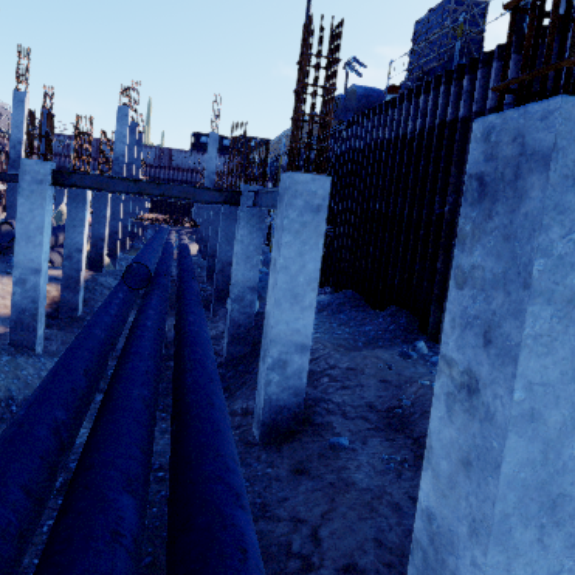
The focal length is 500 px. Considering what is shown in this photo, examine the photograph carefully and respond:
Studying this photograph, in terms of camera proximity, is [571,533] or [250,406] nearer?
[571,533]

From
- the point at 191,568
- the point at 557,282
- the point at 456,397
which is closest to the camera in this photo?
the point at 557,282

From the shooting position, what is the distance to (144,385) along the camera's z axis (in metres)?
6.08

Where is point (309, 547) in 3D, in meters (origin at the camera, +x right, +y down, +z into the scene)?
(0.20, 2.52, 5.03)

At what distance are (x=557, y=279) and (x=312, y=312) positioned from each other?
5164 millimetres

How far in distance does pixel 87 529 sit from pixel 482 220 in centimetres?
312

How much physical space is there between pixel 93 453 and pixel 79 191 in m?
13.0

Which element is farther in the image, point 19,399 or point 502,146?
point 19,399

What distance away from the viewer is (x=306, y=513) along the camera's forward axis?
5533mm

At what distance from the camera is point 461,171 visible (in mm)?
11009

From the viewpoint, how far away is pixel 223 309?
16363 mm

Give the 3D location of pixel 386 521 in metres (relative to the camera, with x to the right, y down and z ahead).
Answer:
(0.96, 2.28, 5.09)

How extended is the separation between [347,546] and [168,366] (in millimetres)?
8364

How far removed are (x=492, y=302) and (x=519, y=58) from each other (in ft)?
29.0

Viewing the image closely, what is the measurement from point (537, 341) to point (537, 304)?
6.3 inches

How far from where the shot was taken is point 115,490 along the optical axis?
3825 mm

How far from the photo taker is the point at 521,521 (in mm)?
2319

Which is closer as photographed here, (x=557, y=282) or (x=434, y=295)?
(x=557, y=282)

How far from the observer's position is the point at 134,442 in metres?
4.65

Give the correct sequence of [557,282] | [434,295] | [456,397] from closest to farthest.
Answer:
[557,282]
[456,397]
[434,295]

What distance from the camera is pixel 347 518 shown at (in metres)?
5.28

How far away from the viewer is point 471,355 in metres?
2.50

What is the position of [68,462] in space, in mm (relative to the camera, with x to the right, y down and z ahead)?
(-3249, 2570, 7323)
